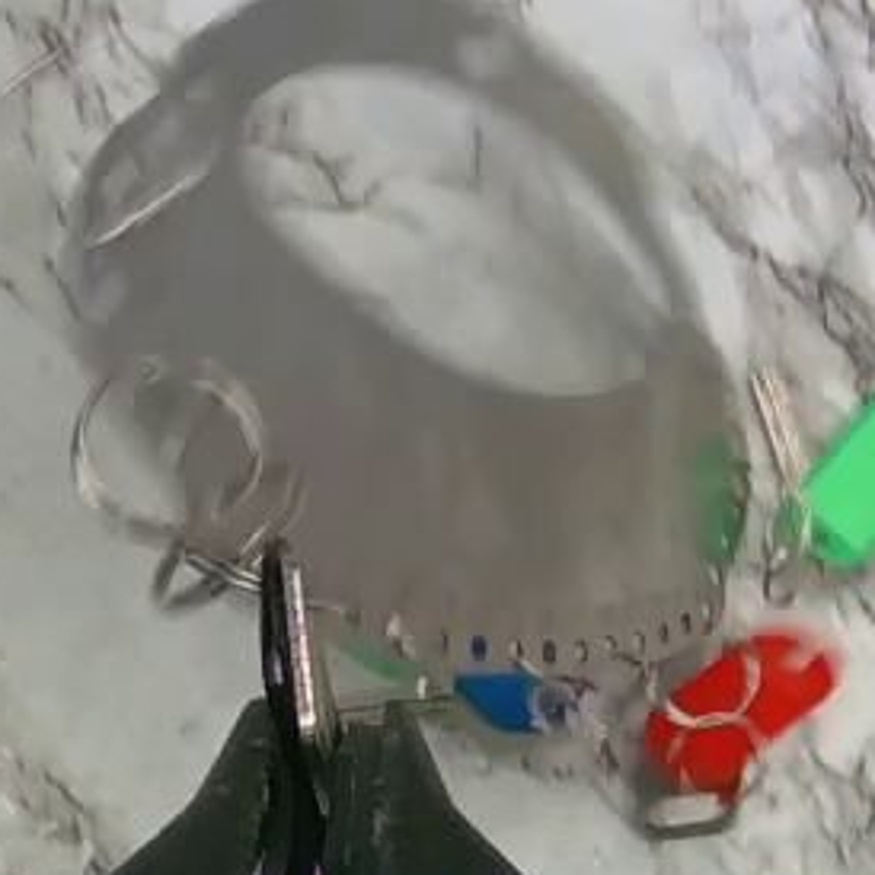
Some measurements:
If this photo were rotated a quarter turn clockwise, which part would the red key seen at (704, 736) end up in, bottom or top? Bottom.
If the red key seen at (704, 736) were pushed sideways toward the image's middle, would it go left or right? Left.
